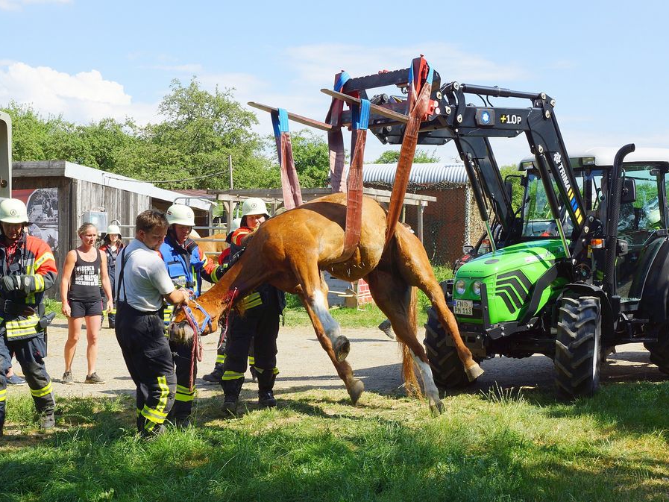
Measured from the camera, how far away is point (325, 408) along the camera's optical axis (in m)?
6.67

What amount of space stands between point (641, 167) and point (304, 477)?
534 cm

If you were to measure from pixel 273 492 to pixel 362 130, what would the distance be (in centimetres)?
273

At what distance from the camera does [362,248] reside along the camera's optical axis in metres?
5.79

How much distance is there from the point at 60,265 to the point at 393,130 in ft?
41.6

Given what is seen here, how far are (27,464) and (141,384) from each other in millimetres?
988

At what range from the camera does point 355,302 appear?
49.1 feet

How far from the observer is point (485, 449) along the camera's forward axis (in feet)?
16.7

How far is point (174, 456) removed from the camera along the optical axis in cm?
493

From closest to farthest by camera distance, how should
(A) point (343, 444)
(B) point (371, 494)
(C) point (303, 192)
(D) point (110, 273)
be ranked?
(B) point (371, 494)
(A) point (343, 444)
(D) point (110, 273)
(C) point (303, 192)

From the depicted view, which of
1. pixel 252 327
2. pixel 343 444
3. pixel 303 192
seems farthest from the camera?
pixel 303 192

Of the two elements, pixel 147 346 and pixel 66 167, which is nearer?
pixel 147 346

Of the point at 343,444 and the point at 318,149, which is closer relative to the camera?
the point at 343,444

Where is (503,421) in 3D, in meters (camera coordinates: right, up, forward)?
(1.35, -1.36, 5.73)

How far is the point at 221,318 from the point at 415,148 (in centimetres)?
208

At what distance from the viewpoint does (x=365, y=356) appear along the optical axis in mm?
10056

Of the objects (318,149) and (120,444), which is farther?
(318,149)

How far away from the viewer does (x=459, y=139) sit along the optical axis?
6.88 metres

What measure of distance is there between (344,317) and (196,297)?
318 inches

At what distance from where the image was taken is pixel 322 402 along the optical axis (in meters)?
6.97

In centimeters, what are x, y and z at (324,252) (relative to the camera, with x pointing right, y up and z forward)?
(-8, -1, 549)

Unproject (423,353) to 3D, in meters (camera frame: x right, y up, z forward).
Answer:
(0.81, -0.93, 6.52)

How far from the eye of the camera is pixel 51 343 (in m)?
11.8
